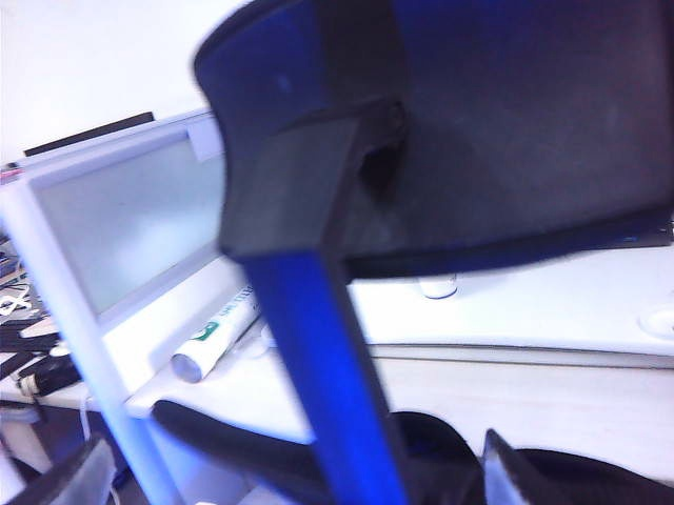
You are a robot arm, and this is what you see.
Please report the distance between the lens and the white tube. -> ~0.908 metres
